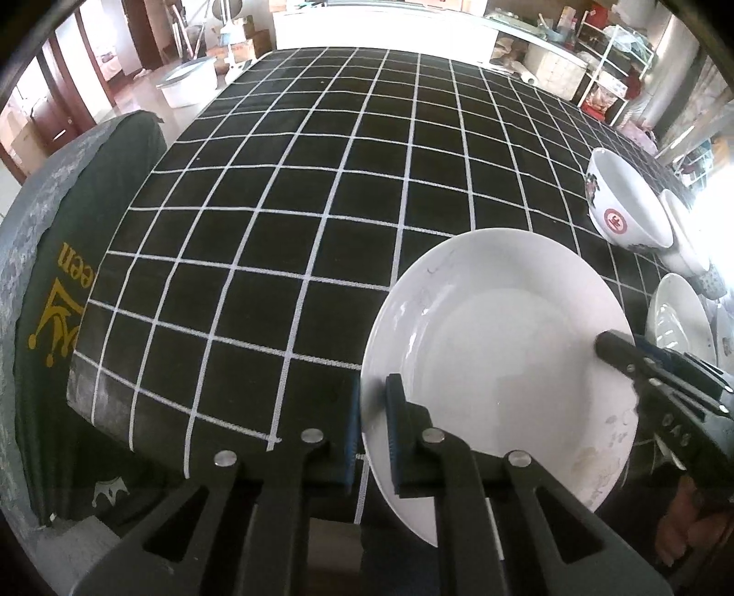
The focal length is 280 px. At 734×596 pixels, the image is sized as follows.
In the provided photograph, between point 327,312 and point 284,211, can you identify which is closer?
point 327,312

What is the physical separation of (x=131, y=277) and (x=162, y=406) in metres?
0.104

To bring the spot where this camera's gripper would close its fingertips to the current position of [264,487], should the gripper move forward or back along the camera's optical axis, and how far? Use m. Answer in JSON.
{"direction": "back", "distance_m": 0.076}

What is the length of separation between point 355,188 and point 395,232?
47 millimetres

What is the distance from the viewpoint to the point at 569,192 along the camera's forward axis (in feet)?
0.689

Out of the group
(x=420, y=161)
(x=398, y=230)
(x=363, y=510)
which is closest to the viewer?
(x=363, y=510)

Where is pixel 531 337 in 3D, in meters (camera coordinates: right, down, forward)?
(0.093, 0.018, 0.145)

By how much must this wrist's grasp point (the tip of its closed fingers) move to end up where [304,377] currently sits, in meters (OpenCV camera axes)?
(-0.035, 0.002, 0.010)

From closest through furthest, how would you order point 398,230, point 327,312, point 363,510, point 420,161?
point 363,510 → point 327,312 → point 398,230 → point 420,161

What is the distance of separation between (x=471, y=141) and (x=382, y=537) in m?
0.312

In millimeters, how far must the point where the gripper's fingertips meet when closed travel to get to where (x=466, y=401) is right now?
52

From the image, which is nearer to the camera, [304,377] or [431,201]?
[304,377]

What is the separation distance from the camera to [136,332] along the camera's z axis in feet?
0.460

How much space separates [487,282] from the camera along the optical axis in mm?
147

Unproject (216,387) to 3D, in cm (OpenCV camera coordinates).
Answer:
(-8.6, 4.5, 13.4)

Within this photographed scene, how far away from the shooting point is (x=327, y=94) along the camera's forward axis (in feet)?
0.789

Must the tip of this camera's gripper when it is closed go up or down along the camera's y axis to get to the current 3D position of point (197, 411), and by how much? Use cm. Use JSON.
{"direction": "down", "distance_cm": 2.4}

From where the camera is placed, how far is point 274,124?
0.217 meters

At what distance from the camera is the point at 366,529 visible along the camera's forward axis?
0.368 feet

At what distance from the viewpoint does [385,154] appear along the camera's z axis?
0.667 feet

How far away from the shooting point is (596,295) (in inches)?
5.36

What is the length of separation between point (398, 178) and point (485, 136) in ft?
0.403

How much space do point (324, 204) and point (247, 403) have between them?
0.135 meters

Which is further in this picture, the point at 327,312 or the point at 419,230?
the point at 419,230

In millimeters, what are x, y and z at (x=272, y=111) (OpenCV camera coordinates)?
(-102, -203, 226)

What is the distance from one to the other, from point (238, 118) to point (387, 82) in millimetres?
178

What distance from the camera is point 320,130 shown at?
0.698 feet
